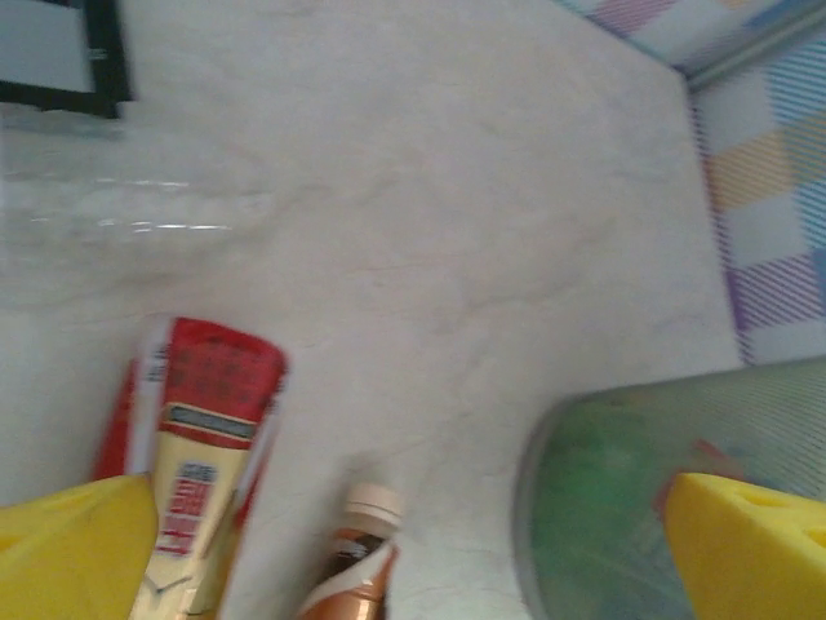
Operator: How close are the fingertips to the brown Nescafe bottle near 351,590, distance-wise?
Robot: I'd put it at 18.8 centimetres.
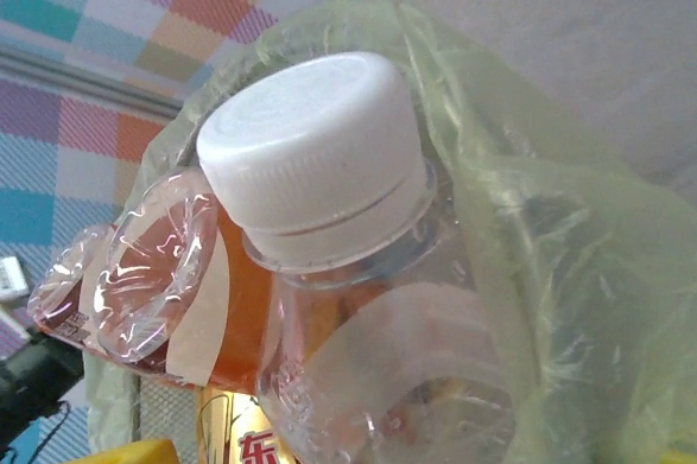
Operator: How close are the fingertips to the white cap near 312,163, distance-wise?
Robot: I'd put it at 5.9 centimetres.
